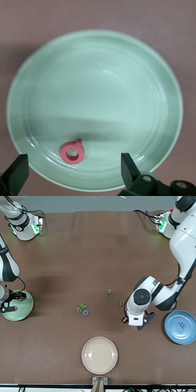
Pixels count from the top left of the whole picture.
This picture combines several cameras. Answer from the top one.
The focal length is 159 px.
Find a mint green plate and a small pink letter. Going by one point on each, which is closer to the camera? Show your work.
Mint green plate: pixel (116, 65), depth: about 18.1 cm
Small pink letter: pixel (72, 151), depth: about 20.7 cm
Comparison: 18.1 < 20.7
Closer: mint green plate
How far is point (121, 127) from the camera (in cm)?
20.3
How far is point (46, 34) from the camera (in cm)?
17.6
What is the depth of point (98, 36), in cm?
15.9
